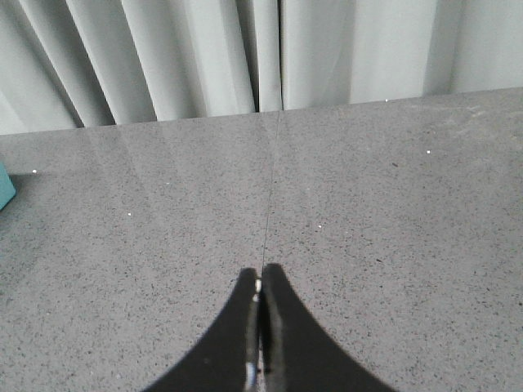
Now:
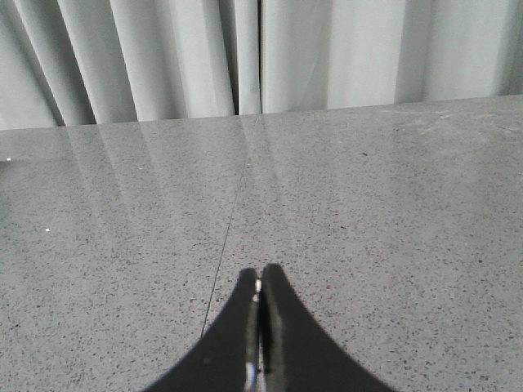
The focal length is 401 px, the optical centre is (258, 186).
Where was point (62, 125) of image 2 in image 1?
[81, 126]
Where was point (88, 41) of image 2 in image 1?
[101, 40]
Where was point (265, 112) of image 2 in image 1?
[287, 108]
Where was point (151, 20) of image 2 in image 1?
[165, 17]
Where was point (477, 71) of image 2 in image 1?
[512, 61]
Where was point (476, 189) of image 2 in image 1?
[512, 211]
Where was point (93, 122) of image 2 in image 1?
[112, 123]
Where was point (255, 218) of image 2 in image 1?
[287, 246]
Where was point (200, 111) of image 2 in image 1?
[220, 109]
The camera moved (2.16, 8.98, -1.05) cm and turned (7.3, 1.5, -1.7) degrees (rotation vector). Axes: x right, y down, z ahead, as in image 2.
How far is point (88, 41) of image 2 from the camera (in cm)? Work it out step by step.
Same point in image 1: (101, 40)
Lens distortion: small
Without the rotation = (101, 40) rotated by (-7.3, -1.5, 1.7) degrees = (99, 90)
Shift in y = 90 - 41 = 49 px
Pixels from centre = 90 - 186 = -96 px
Depth = (focal length * move down - pixels from centre * move ahead) / shift = (401 * 8.98 - (-96) * (-1.05)) / 49 = (3600.98 - 100.8) / 49 = 3500.18 / 49 = 71.4 cm
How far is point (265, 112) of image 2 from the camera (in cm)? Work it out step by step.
Same point in image 1: (287, 108)
Lens distortion: small
Without the rotation = (287, 108) rotated by (-7.3, -1.5, 1.7) degrees = (278, 161)
Shift in y = 161 - 112 = 49 px
Pixels from centre = 161 - 186 = -25 px
Depth = (focal length * move down - pixels from centre * move ahead) / shift = (401 * 8.98 - (-25) * (-1.05)) / 49 = (3600.98 - 26.25) / 49 = 3574.73 / 49 = 73.0 cm
